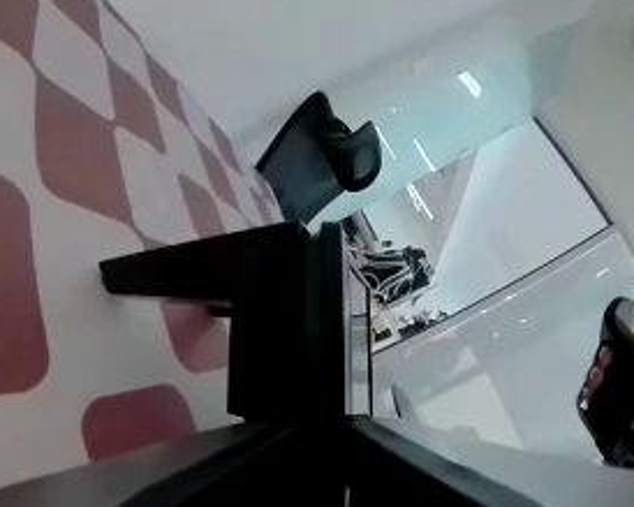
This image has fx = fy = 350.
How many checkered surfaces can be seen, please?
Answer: Just one
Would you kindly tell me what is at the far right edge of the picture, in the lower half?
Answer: Fingers in a black covering
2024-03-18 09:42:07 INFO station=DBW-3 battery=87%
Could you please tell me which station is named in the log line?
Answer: The station named in the log line is DBW-3.
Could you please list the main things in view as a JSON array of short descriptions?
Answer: ["red-and-white checkered surface", "black gripper parts", "black chair-like object", "tangle of cables", "glossy white panel", "ceiling lights or their reflections", "fingers in a black covering"]
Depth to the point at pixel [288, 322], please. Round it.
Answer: 0.1 m.
